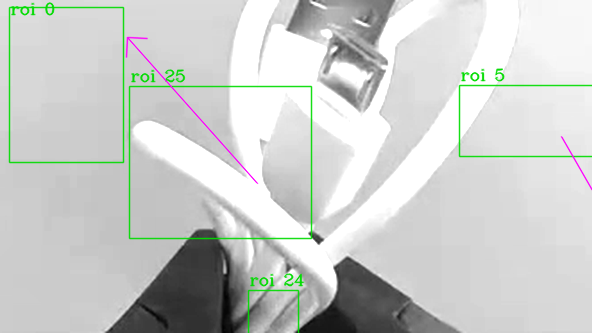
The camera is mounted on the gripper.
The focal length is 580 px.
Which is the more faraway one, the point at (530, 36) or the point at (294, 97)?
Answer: Between the point at (530, 36) and the point at (294, 97), the more distant from the lens is the point at (530, 36).
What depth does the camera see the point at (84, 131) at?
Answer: The photo places the point at (84, 131) at a depth of 6.3 in.
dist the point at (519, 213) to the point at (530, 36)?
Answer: The distance from the point at (519, 213) to the point at (530, 36) is 1.9 in.
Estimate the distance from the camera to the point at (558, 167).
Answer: Along the camera's viewing axis, the point at (558, 167) is 6.8 in out.
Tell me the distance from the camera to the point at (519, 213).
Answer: The distance between the lens and the point at (519, 213) is 6.8 in.
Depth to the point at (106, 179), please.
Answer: The point at (106, 179) has a depth from the camera of 6.4 in.
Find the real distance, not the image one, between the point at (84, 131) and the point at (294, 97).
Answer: The estimated distance from the point at (294, 97) to the point at (84, 131) is 3.7 in.
